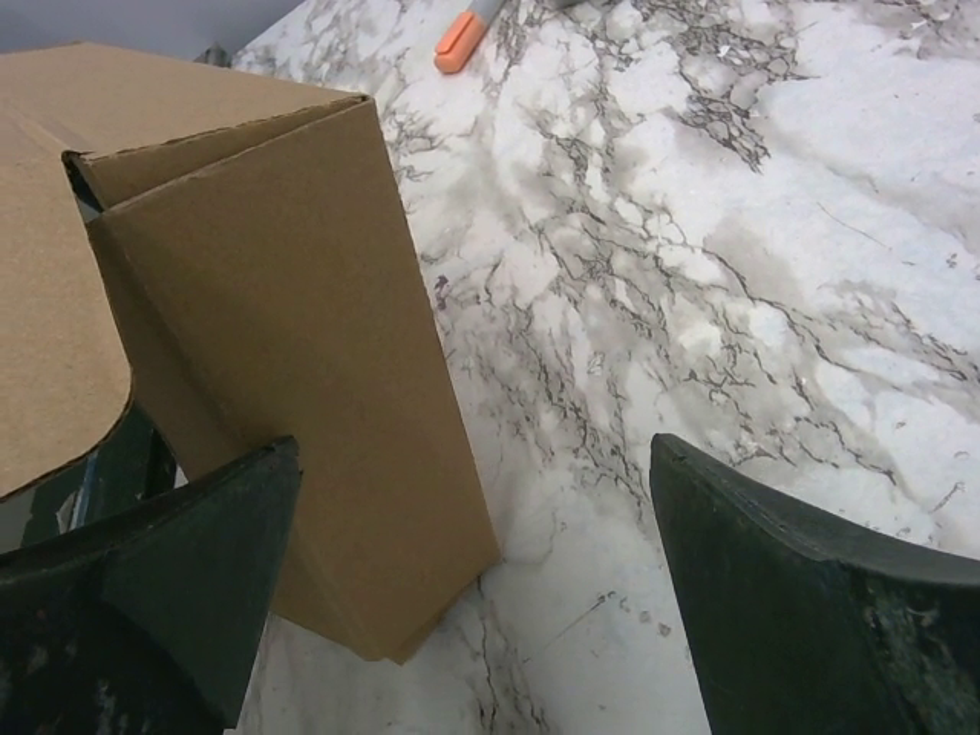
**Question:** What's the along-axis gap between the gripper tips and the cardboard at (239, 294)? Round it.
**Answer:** 1 cm.

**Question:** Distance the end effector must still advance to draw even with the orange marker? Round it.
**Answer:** 39 cm.

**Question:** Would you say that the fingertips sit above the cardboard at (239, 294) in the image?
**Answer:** No.

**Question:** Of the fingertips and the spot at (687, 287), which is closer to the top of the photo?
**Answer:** The spot at (687, 287).

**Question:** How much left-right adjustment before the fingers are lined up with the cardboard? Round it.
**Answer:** Left by 5 cm.

